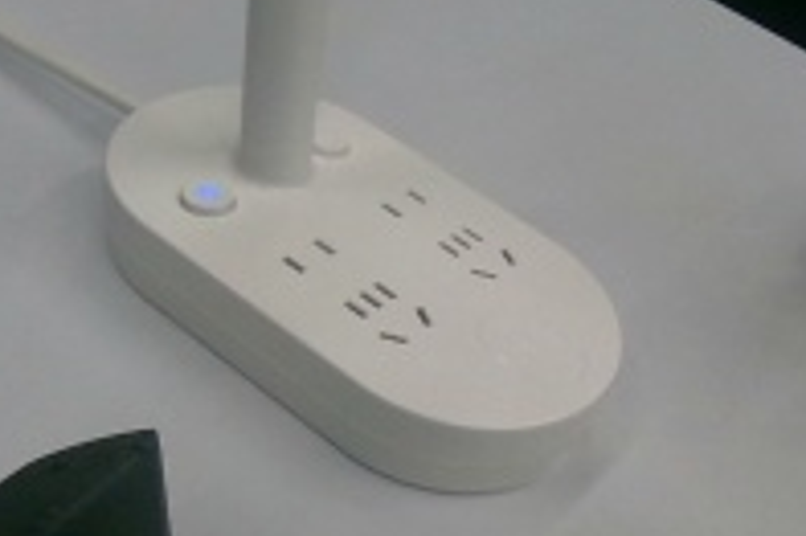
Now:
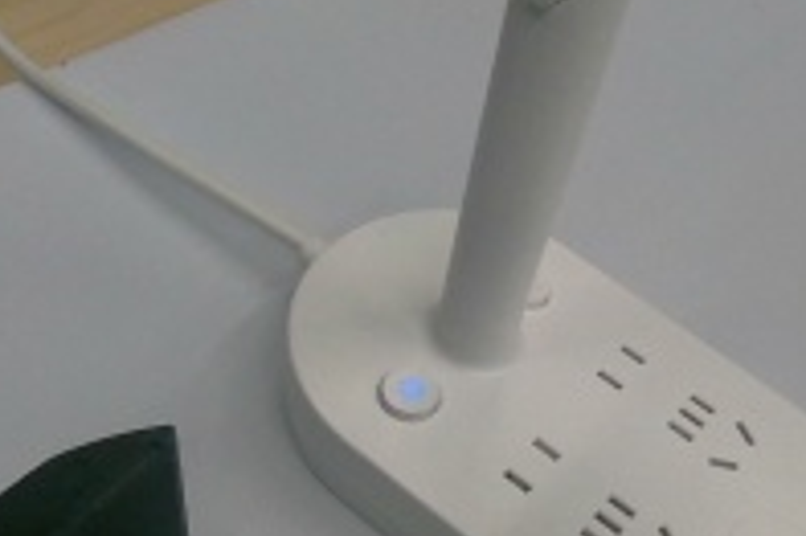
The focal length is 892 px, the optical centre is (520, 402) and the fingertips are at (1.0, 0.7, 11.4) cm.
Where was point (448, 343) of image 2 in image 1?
[246, 167]
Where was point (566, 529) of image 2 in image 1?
[332, 300]
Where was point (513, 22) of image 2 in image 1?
out of view
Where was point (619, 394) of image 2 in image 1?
[398, 220]
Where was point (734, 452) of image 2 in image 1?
[495, 267]
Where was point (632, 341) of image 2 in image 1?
[416, 187]
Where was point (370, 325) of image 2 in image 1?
[179, 151]
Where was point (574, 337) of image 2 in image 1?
[365, 179]
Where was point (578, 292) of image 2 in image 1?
[375, 151]
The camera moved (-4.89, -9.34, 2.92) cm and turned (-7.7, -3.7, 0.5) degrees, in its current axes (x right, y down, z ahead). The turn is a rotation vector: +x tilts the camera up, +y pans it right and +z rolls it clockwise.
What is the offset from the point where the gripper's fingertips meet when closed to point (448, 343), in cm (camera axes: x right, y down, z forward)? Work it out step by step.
Match in image 1: (246, 167)
Lens distortion: small
Without the rotation = (246, 167) rotated by (7.7, 3.7, -0.5) degrees = (294, 41)
Parallax in y = 41 − 343 = -302 px
Pixels from centre = 41 − 402 = -361 px
Depth = (focal length × move down − pixels from centre × move ahead) / parallax = (892 × (-9.34) − (-361) × 2.92) / (-302) = (-8331.28 − (-1054.12)) / (-302) = -7277.16 / (-302) = 24.1 cm
Right of the camera = (x − centre x) × depth / focal length = (448 − 520) × 24.1 / 892 = -1.9 cm
Down from the camera = (y − centre y) × depth / focal length = (343 − 402) × 24.1 / 892 = -1.6 cm
From the fingertips = (right, down, depth) − fingertips = (-1.9, -1.6, 24.1) − (1.0, 0.7, 11.4) = (-2.9, -2.3, 12.7) cm
Would the fingertips close on that exact spot? no
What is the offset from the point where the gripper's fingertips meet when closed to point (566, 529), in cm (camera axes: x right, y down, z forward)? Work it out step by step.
Match in image 1: (332, 300)
Lens distortion: small
Without the rotation = (332, 300) rotated by (7.7, 3.7, -0.5) degrees = (386, 179)
Parallax in y = 179 − 529 = -350 px
Pixels from centre = 179 − 402 = -223 px
Depth = (focal length × move down − pixels from centre × move ahead) / parallax = (892 × (-9.34) − (-223) × 2.92) / (-350) = (-8331.28 − (-651.16)) / (-350) = -7680.12 / (-350) = 21.9 cm
Right of the camera = (x − centre x) × depth / focal length = (566 − 520) × 21.9 / 892 = 1.1 cm
Down from the camera = (y − centre y) × depth / focal length = (529 − 402) × 21.9 / 892 = 3.1 cm
From the fingertips = (right, down, depth) − fingertips = (1.1, 3.1, 21.9) − (1.0, 0.7, 11.4) = (0.1, 2.4, 10.5) cm
Would the fingertips close on that exact spot? no
